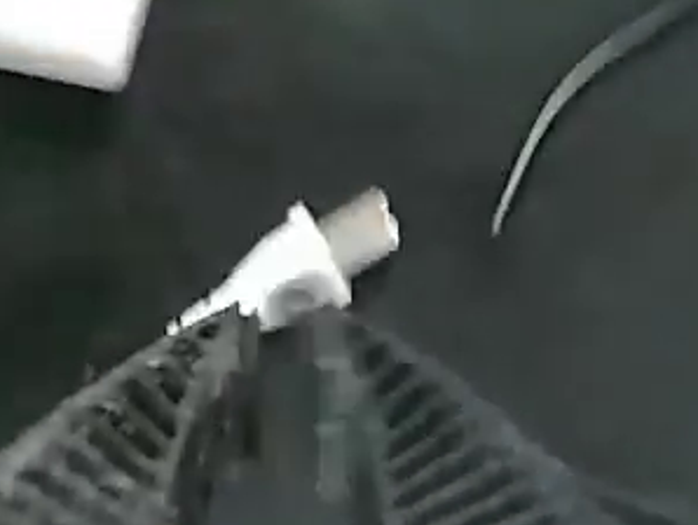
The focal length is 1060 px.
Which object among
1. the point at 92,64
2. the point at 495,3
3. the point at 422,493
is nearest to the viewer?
the point at 422,493

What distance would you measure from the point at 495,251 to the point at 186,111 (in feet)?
0.25

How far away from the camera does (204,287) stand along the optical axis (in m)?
0.23

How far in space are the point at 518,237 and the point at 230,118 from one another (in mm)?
69

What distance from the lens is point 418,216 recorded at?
0.24m

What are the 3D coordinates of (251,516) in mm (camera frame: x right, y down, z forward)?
(-20, 51, 223)

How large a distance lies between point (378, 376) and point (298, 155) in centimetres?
12.7

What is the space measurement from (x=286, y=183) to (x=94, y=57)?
0.160 feet

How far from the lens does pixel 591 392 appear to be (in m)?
0.24

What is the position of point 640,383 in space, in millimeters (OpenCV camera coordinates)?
(64, 26, 239)

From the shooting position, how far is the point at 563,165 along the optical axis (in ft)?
0.80

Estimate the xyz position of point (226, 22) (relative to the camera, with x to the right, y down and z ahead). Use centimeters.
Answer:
(-2.8, -5.4, 23.4)

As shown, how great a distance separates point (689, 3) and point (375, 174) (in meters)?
0.09

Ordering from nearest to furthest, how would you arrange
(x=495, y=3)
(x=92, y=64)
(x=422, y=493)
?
(x=422, y=493), (x=92, y=64), (x=495, y=3)

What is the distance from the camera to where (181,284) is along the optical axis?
226mm

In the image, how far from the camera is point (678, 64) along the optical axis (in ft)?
0.82

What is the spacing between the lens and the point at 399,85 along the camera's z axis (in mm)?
239

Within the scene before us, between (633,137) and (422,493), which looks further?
(633,137)

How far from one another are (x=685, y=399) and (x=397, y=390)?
148 mm

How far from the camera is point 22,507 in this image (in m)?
0.09

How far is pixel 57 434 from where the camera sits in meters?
0.10

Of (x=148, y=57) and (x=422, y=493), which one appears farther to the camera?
(x=148, y=57)
